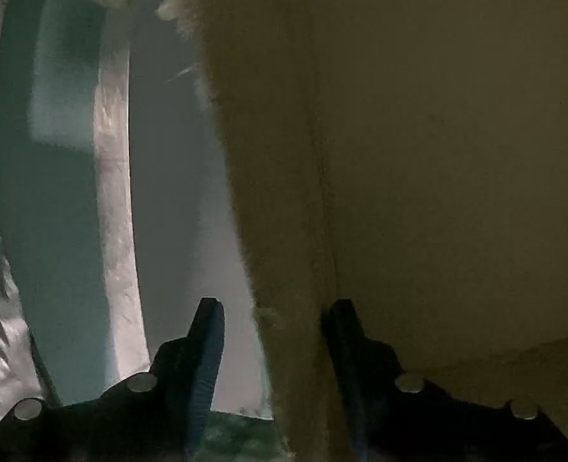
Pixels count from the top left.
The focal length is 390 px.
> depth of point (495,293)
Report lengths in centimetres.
Approximately 17.2 cm.
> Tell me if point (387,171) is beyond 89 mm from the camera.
yes
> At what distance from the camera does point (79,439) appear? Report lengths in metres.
The depth is 0.062 m.
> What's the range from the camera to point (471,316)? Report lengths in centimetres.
I'd estimate 17.5 cm.
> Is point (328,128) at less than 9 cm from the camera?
no
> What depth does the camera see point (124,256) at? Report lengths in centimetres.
I'd estimate 57.9 cm.
